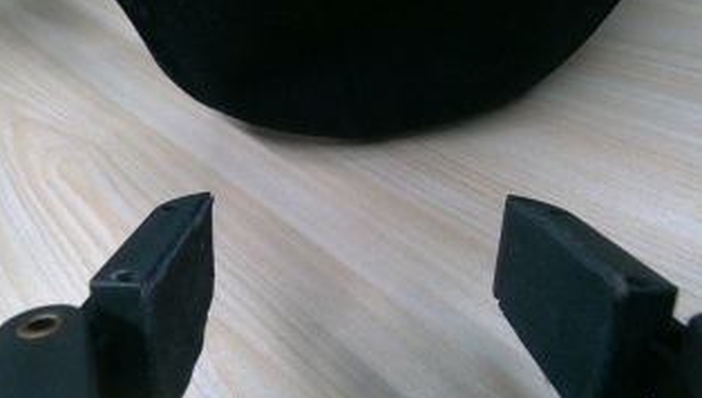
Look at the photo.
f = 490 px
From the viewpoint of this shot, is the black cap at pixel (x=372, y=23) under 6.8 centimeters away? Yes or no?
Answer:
no
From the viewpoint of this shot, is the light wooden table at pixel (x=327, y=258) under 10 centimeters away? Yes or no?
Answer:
no
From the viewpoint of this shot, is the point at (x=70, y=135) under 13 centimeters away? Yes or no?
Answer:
no
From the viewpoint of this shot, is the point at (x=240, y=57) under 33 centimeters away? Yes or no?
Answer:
yes
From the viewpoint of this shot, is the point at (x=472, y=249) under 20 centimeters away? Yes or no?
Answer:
yes
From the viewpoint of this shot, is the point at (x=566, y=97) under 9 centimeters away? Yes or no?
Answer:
no
